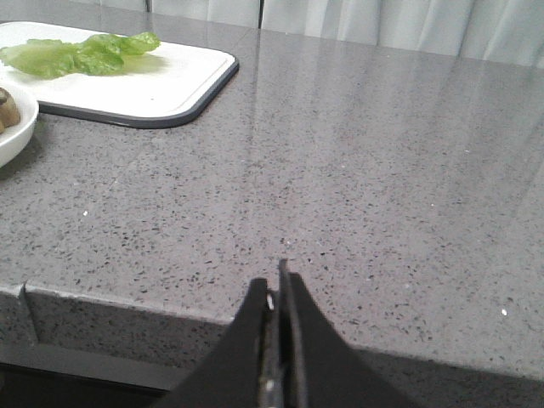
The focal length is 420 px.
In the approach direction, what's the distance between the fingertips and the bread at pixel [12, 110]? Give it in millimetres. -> 207
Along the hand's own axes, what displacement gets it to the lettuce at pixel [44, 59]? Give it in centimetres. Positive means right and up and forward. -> (-21.2, 5.1, 30.8)
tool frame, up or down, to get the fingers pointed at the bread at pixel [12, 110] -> up
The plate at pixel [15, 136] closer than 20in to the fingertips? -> Yep
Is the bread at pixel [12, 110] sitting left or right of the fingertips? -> left
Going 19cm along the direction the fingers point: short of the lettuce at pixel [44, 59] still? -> Yep
